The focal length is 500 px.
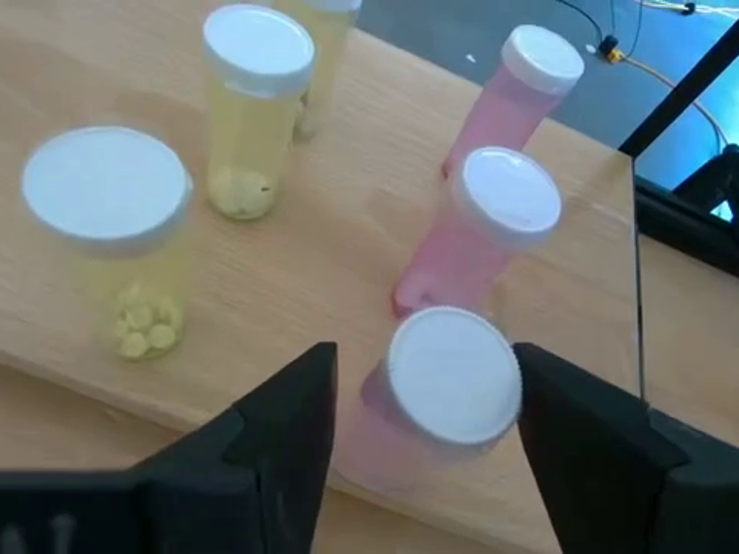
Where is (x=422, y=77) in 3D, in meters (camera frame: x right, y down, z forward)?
(0.025, -0.092, 0.228)

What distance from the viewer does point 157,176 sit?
0.087 meters

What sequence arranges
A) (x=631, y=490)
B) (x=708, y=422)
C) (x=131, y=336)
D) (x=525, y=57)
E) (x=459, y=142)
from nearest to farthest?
1. (x=631, y=490)
2. (x=131, y=336)
3. (x=525, y=57)
4. (x=459, y=142)
5. (x=708, y=422)

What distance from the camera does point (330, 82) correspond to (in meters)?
0.179

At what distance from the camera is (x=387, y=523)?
17.2 centimetres

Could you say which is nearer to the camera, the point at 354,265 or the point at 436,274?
the point at 436,274

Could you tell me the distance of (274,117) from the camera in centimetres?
12.8

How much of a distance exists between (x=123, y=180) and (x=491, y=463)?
121 mm

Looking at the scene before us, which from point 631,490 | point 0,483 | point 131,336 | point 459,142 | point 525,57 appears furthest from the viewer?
point 459,142

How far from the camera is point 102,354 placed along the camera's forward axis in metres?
0.133

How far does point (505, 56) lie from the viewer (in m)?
0.164

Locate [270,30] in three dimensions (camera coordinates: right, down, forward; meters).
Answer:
(-0.023, -0.058, 0.116)

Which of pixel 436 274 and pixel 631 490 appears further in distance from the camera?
pixel 436 274

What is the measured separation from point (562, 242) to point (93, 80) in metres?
0.185

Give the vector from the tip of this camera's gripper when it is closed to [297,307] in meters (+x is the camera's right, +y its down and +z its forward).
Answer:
(-0.035, -0.008, 0.044)

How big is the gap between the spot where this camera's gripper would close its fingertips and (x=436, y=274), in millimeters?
39

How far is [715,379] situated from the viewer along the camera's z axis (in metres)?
0.244

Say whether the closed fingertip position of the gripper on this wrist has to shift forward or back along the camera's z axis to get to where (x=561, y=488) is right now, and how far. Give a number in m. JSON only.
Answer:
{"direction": "back", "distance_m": 0.021}

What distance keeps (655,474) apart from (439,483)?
8.5cm

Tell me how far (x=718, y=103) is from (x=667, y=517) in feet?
9.825

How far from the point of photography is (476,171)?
117mm

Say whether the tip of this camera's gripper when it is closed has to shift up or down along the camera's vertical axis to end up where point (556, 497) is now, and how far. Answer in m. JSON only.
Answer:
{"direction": "down", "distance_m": 0.023}

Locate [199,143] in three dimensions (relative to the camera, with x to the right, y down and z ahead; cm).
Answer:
(-5.9, -4.7, 17.4)

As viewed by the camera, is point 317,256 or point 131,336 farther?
point 317,256

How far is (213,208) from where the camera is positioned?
0.163 metres

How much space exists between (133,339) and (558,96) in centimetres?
14.9
